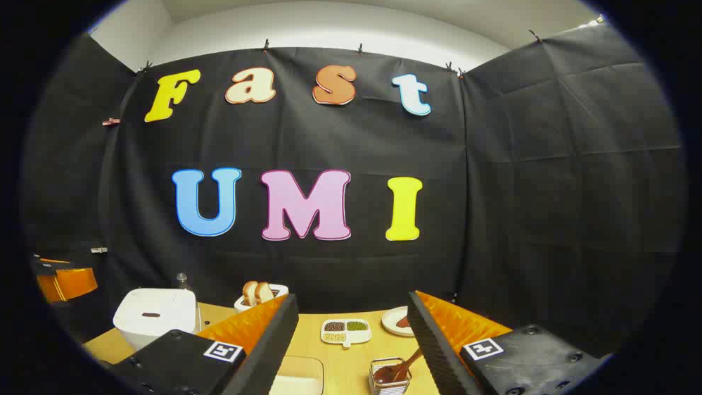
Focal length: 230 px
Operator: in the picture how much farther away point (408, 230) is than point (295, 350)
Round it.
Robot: 47 cm
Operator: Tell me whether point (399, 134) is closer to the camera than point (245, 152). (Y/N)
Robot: N
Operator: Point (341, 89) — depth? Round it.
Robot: 96 cm
